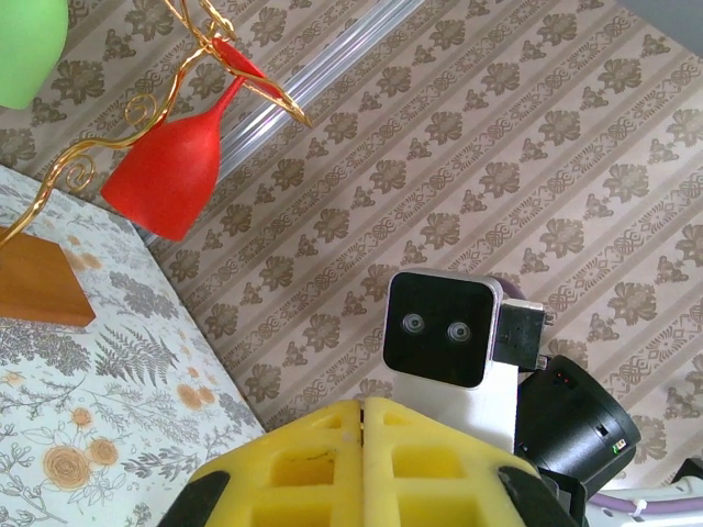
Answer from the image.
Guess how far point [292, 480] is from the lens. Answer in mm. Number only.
74
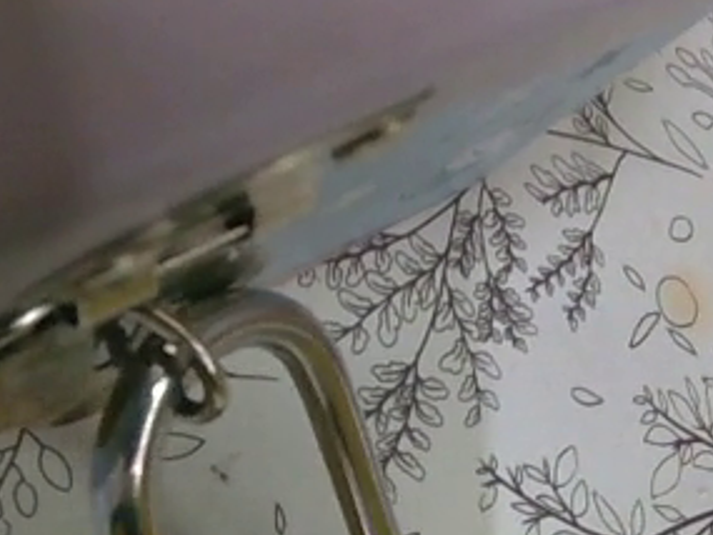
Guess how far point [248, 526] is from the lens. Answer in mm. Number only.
107
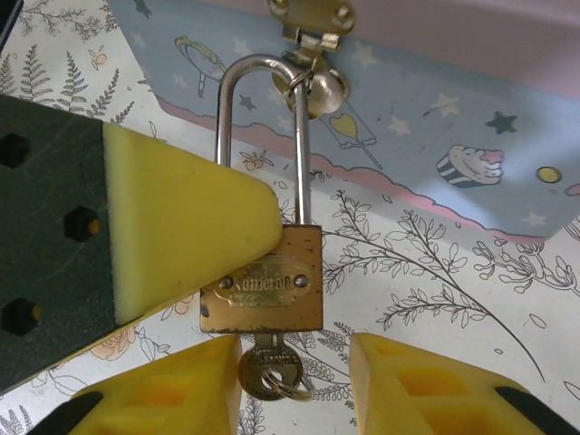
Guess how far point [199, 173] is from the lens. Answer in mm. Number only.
71
